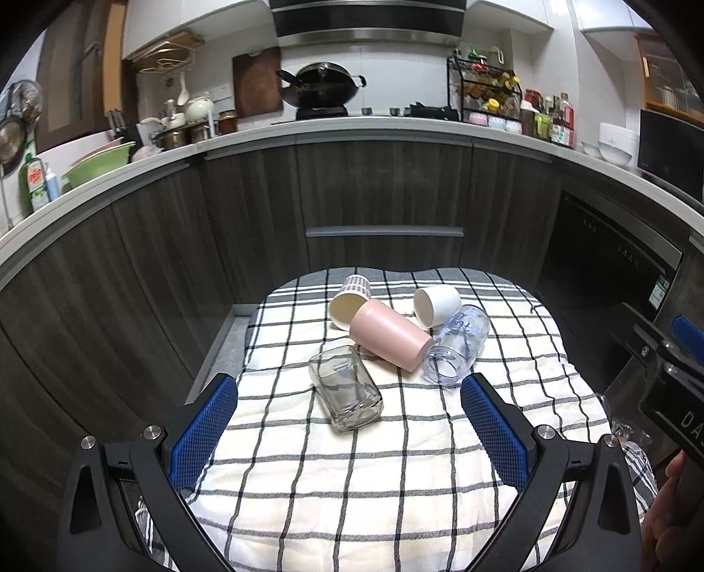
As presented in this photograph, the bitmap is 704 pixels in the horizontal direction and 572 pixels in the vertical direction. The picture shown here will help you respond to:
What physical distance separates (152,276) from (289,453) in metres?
0.653

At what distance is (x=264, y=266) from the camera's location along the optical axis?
106.5 cm

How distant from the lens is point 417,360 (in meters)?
0.358

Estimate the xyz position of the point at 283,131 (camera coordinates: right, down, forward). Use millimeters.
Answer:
(-211, -534, 721)

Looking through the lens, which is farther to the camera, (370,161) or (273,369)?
(370,161)

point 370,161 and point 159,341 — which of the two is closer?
point 159,341

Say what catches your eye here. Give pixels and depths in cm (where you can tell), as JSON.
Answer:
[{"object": "square clear glass", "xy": [346, 387]}, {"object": "white cup", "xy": [436, 304], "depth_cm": 41.4}, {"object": "striped paper cup", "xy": [350, 299], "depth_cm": 43.1}, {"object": "checked cloth", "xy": [352, 484], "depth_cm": 25.0}, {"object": "pink cup", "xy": [390, 335], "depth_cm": 37.0}, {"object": "counter", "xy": [352, 128], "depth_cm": 71.9}]

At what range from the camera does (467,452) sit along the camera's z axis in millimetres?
269

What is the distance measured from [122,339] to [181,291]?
12.22 inches

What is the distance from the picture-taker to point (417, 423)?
31.3 centimetres

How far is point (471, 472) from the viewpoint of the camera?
0.246 m

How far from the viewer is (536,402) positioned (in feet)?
1.001

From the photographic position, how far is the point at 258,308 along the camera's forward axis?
0.517 metres

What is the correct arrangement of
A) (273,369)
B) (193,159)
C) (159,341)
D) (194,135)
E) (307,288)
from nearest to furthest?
1. (273,369)
2. (307,288)
3. (159,341)
4. (193,159)
5. (194,135)

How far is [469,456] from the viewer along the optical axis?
0.264m

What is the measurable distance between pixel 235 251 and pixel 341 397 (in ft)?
3.007

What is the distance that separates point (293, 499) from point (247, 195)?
3.059 ft

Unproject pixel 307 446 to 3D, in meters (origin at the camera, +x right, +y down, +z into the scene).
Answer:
(-0.051, 0.179, 0.292)
